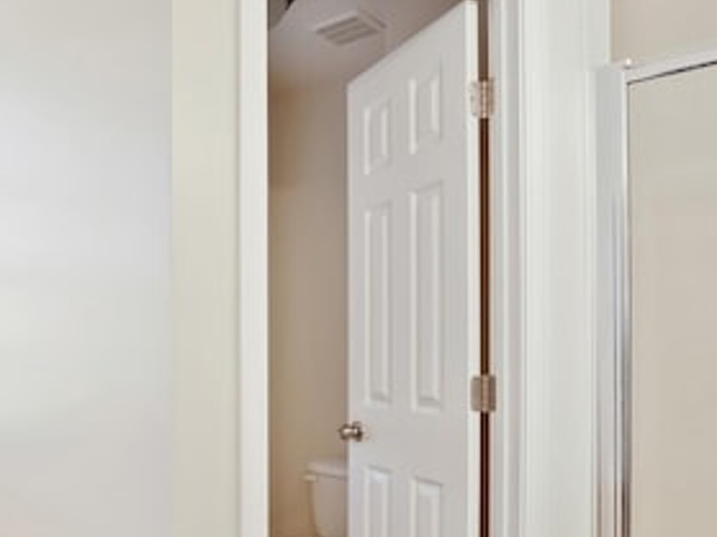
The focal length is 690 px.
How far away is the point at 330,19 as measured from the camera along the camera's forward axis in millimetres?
2615

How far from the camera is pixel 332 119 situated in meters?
3.25

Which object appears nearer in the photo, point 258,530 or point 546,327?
point 258,530

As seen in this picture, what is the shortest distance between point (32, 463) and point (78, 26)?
3.52 ft

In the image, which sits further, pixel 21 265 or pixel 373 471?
pixel 373 471

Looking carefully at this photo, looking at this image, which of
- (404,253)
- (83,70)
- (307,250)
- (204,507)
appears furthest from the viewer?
(307,250)

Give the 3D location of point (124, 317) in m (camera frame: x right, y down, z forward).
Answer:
(-0.51, 0.11, 1.45)

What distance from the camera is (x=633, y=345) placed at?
5.77 ft

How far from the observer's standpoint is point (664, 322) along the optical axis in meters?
1.75

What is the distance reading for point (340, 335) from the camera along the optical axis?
3.07 m

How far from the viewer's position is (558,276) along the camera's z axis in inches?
68.9

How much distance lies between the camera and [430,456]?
186cm

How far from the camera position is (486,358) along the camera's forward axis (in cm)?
181

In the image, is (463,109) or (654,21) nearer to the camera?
(463,109)

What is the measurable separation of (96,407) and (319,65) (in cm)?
200

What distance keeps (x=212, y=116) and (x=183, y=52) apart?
0.13m

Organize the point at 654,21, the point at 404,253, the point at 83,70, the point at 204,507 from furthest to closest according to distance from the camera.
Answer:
the point at 654,21 > the point at 404,253 > the point at 83,70 > the point at 204,507

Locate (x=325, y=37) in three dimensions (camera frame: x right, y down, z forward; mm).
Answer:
(-149, -848, 2774)

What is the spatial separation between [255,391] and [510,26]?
1058mm

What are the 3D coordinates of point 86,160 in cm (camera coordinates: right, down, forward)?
(-64, -24, 159)

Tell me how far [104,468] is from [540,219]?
117cm

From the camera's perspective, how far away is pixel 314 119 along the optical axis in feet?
10.8

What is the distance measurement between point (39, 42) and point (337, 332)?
1.73m
